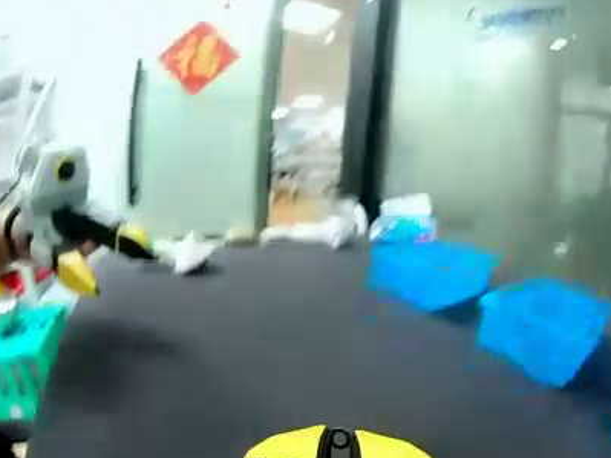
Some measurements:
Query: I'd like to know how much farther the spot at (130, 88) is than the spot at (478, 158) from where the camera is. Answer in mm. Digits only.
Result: 824
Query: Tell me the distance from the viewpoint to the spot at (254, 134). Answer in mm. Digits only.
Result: 1706
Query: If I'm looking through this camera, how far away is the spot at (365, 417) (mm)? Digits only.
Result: 195
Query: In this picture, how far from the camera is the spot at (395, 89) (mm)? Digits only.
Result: 815
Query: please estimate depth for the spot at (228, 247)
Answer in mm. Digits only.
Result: 614
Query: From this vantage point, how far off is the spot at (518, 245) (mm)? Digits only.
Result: 515
